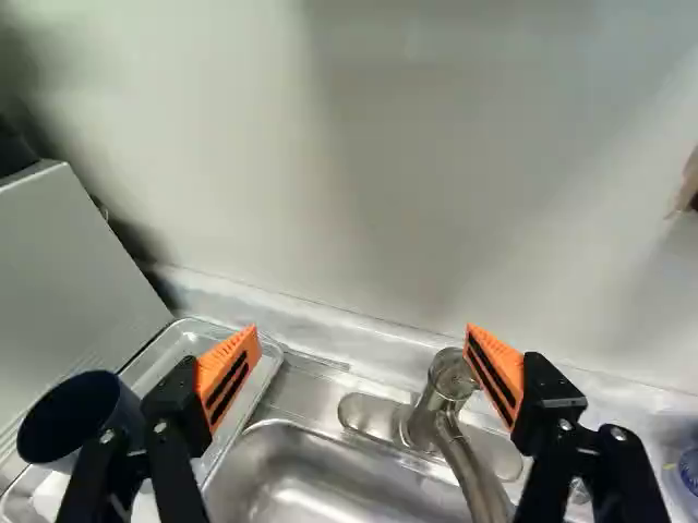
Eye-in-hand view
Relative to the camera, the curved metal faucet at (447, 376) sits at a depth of 25.7cm.
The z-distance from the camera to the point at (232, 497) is 38.5cm.
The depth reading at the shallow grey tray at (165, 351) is 46.9cm.
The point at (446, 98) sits 21.2cm from the camera.
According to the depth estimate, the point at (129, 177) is 38.1cm from the camera.
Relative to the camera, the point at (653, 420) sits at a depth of 33.8cm.
